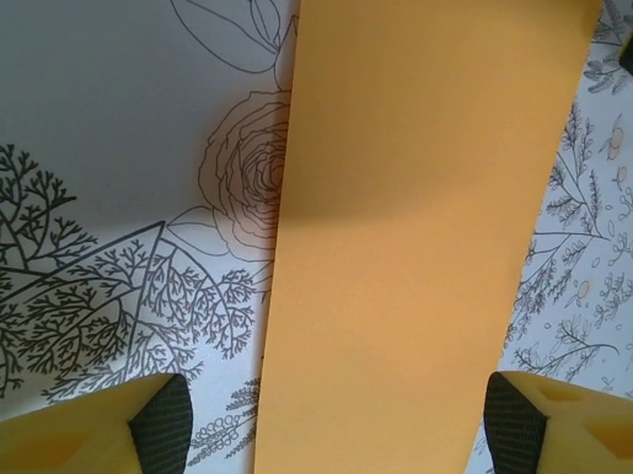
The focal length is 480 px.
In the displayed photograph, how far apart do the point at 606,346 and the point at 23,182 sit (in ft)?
0.90

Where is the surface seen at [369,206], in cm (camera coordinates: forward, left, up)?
(13.0, -1.4, 0.8)

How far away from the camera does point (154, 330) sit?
0.11 meters

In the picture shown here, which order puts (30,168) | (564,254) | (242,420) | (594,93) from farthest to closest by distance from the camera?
1. (564,254)
2. (594,93)
3. (242,420)
4. (30,168)

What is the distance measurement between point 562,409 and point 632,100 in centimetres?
17.7

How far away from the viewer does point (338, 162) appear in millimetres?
121

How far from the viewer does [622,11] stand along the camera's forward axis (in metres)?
0.17

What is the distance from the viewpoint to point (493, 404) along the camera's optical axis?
0.09 metres

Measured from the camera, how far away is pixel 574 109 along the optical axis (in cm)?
17.4

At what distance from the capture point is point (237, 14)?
0.319 ft

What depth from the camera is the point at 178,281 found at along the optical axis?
107mm

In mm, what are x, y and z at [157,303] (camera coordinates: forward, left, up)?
(106, 35, -15)

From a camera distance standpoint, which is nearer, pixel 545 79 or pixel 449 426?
pixel 545 79

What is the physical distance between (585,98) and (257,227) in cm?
14.1

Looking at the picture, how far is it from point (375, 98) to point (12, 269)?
0.09 metres

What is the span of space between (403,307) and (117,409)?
0.09 meters

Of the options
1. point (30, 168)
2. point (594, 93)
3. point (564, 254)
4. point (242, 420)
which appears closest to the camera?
point (30, 168)

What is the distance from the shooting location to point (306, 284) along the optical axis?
12.7cm

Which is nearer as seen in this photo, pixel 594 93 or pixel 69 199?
pixel 69 199

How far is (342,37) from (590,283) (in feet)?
0.58

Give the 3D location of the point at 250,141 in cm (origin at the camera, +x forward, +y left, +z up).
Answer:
(10.7, 1.5, 2.1)

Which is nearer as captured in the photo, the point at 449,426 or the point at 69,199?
the point at 69,199

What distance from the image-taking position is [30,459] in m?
0.07
